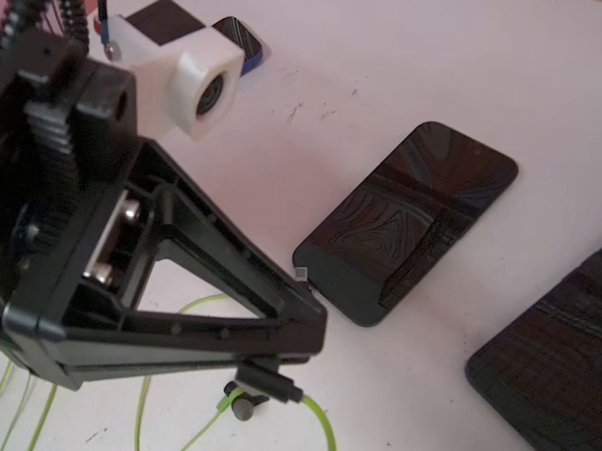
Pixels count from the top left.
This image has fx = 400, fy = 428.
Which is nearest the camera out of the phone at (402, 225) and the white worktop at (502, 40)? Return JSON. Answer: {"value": "phone"}
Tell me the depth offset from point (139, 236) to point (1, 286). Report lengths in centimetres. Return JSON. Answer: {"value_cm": -2.8}
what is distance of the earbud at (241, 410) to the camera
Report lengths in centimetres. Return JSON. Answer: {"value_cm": 23.1}
